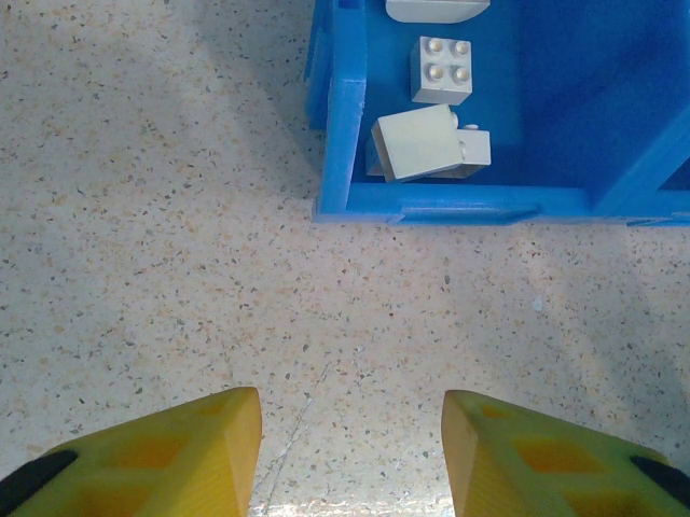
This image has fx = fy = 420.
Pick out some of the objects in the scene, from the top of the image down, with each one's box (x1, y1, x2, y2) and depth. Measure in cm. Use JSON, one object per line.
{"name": "blue plastic bin", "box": [306, 0, 690, 225], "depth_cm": 21.8}
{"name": "white toy brick", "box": [410, 37, 472, 106], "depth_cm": 23.8}
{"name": "white toy brick", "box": [372, 104, 464, 182], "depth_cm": 20.6}
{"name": "white toy brick", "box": [448, 125, 492, 178], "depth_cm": 22.8}

